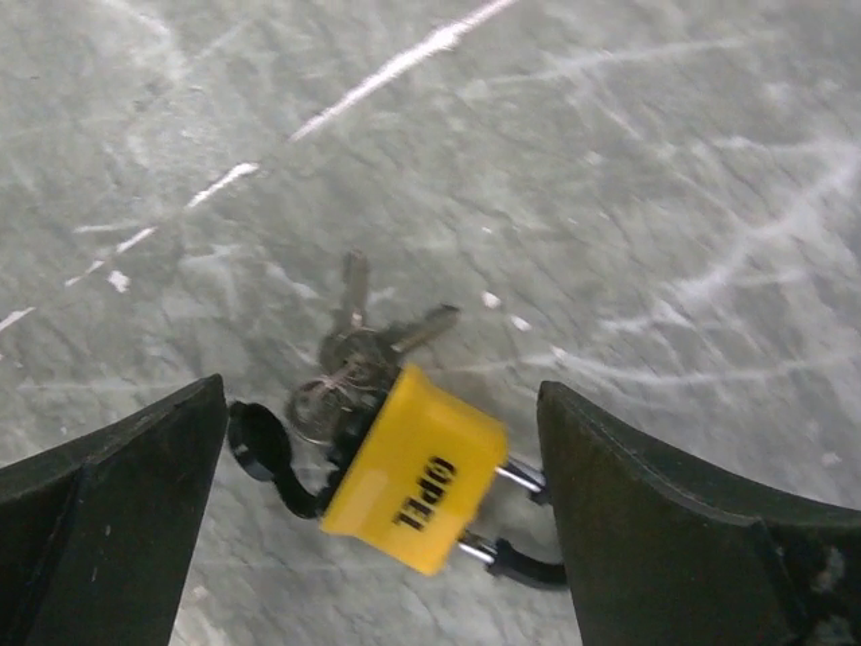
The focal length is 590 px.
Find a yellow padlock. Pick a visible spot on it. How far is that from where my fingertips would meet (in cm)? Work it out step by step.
Where the fingertips would meet: pixel (378, 393), depth: about 14.9 cm
Yellow padlock: pixel (431, 456), depth: about 15.0 cm
Ahead = object depth - fingertip depth = 15.0 - 14.9 = 0.1 cm
Right of the fingertips: about 1.4 cm
Down from the fingertips: about 1.6 cm
Total distance = sqrt(ahead^2 + right^2 + down^2) = sqrt(0.1^2 + 1.4^2 + 1.6^2) = 2.1 cm
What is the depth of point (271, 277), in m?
0.181
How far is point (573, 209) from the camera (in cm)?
15.8
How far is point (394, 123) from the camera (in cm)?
16.5
